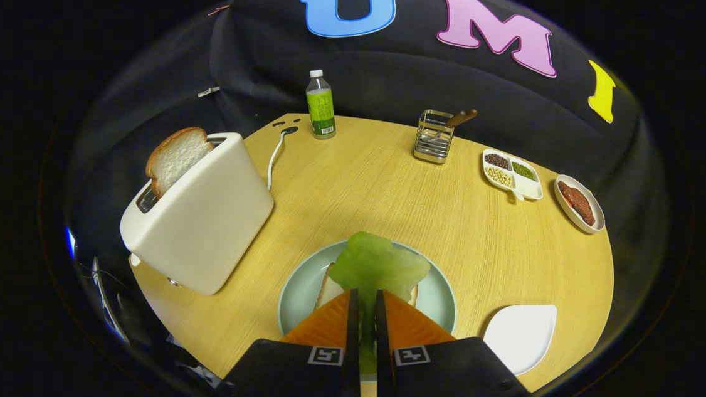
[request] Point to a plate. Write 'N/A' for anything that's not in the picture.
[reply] <300, 291>
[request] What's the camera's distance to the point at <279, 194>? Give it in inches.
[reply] around 15.5 inches
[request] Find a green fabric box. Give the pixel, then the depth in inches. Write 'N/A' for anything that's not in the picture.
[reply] N/A
